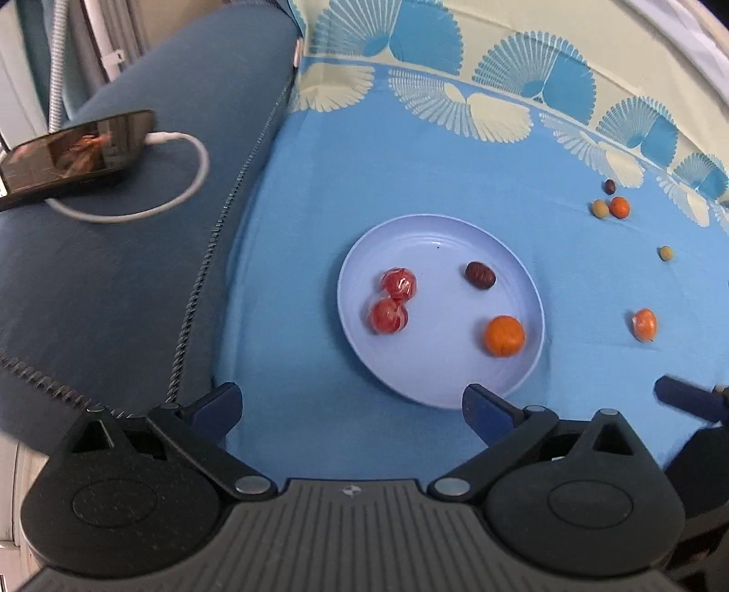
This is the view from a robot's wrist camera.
What's the camera's distance to the pale lilac plate at x=438, y=237?
=> It's about 339mm away.
How much is the distance from the pale lilac plate at x=438, y=237 to the dark red date at x=480, y=274?
=> Around 60mm, point to point.
Is it the case that the orange at x=504, y=336 is closer to the camera than the dark red date at x=480, y=274?
=> Yes
How far into the scene is the point at x=217, y=431, counting from the camera?
=> Estimated at 111mm.
Measure how far the orange at x=504, y=336 and the point at x=239, y=307 are from each other.
=> Roughly 228mm in a straight line.
In three-dimensional space, how far apart are the point at x=454, y=339 and the point at x=217, y=431?
=> They're about 231mm apart.
What's the distance to the point at x=127, y=227 from the camera position?
=> I'd say 174mm.
